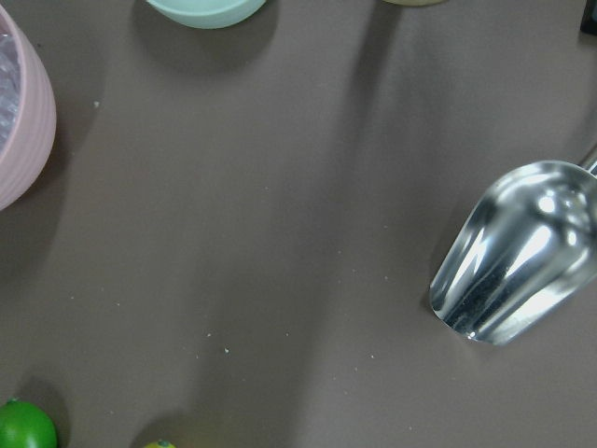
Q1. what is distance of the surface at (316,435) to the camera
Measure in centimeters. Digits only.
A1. 34.2

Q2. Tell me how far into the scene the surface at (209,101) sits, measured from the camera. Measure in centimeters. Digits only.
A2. 38.1

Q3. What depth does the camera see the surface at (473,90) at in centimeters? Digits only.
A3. 36.6

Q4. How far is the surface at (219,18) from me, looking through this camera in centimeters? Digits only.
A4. 35.5

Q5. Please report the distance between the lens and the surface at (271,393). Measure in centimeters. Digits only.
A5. 34.8

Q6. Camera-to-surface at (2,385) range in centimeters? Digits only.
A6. 36.4

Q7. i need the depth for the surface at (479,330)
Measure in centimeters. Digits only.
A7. 33.0

